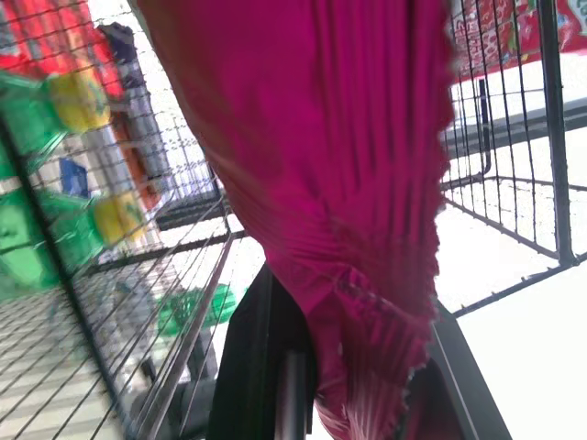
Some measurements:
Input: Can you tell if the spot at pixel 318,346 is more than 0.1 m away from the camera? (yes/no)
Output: No.
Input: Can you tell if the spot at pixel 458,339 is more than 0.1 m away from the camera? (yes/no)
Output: No.
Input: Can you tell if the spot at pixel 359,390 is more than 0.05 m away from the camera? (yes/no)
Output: Yes.
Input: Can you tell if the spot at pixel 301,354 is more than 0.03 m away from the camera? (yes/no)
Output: Yes.
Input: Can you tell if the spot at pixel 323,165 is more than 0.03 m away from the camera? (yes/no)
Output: Yes.
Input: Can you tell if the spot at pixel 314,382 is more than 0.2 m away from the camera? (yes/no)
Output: No.
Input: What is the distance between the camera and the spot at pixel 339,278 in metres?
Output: Approximately 0.064 m.
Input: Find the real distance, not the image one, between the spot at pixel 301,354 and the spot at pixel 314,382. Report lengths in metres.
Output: I get 0.008 m.
